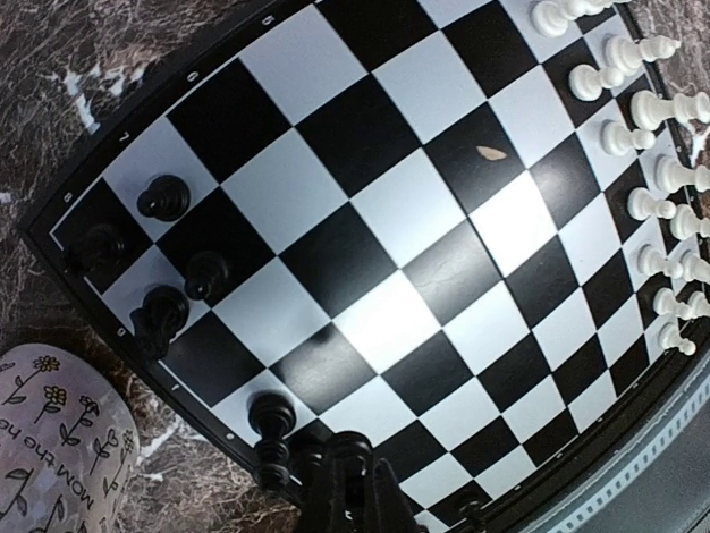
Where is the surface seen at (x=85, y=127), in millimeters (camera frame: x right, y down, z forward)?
(-107, -56, 123)

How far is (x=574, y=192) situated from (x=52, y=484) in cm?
22.5

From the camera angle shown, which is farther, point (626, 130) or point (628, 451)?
point (628, 451)

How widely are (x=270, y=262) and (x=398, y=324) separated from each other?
0.05m

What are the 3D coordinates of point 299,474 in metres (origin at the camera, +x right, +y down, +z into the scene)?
(-0.025, 0.095, 0.159)

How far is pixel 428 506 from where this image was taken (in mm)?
183

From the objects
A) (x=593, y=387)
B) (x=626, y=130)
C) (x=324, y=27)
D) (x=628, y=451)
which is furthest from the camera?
(x=628, y=451)

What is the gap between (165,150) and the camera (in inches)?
4.62

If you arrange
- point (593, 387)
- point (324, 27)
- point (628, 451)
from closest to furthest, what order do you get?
point (324, 27), point (593, 387), point (628, 451)

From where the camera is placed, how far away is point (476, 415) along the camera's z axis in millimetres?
169

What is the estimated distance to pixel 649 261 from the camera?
0.16m

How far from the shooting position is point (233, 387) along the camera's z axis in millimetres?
144

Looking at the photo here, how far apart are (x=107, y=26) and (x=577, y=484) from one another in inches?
15.47

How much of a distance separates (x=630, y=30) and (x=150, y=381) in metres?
0.27

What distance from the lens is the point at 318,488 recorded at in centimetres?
7.5

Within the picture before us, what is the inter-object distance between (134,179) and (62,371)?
86mm

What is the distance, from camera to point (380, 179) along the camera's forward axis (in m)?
0.13

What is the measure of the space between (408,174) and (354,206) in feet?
0.07

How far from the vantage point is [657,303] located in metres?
0.17

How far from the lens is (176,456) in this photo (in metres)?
0.17

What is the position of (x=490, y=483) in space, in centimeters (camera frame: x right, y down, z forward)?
(7.7, 12.2, 18.7)

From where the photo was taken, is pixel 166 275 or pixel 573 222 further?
pixel 573 222

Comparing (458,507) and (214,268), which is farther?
(458,507)
